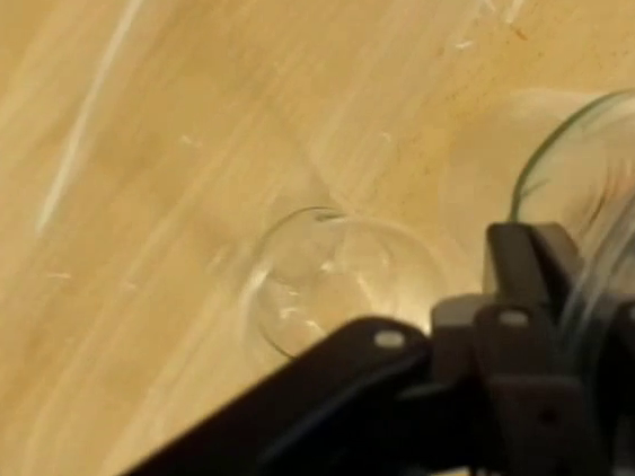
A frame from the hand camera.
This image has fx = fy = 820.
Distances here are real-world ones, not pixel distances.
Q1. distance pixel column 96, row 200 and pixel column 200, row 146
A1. Roughly 56 millimeters.

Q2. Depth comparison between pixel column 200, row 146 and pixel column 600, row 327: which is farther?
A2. Pixel column 200, row 146.

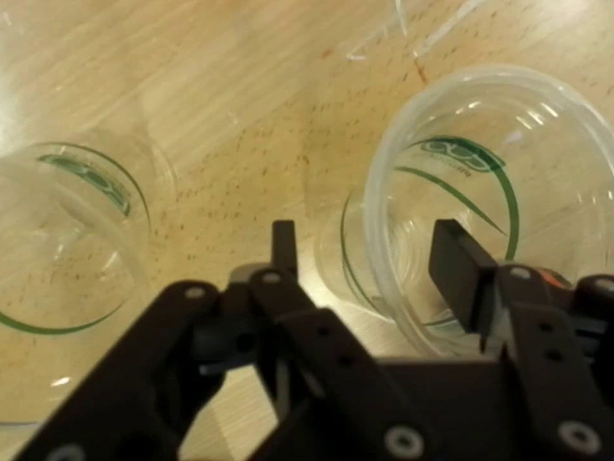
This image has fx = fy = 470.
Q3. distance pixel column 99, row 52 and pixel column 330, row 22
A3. Roughly 102 millimeters.

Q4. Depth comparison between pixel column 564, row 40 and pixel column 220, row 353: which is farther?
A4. Pixel column 564, row 40.

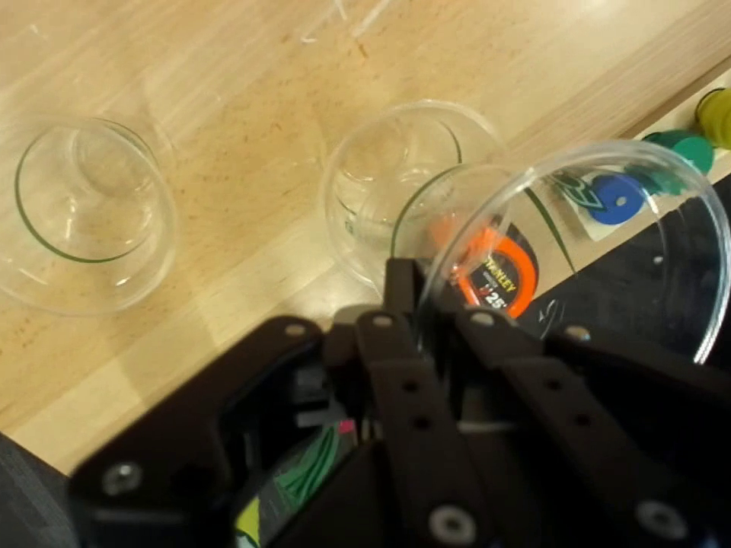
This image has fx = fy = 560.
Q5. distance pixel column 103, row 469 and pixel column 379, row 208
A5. Roughly 307 millimeters.

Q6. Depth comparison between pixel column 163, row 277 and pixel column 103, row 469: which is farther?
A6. Pixel column 163, row 277.

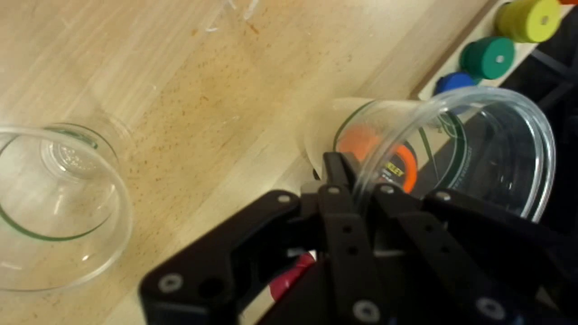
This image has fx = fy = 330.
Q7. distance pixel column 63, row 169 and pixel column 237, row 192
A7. Roughly 140 millimeters.

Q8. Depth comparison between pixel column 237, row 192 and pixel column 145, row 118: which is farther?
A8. Pixel column 237, row 192.

